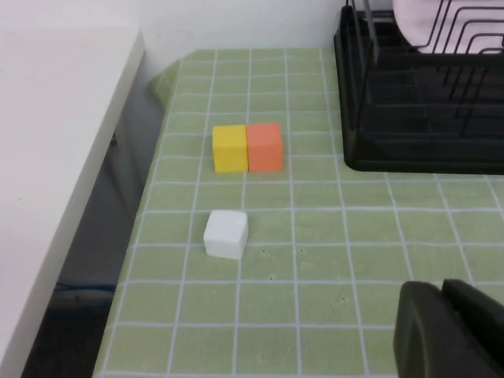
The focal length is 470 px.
| the white cube grip opening | 4.0 cm |
| the orange block located at (264, 146) vs the white cube nearer | the white cube |
| depth to the yellow block located at (229, 148) | 49.1 cm |
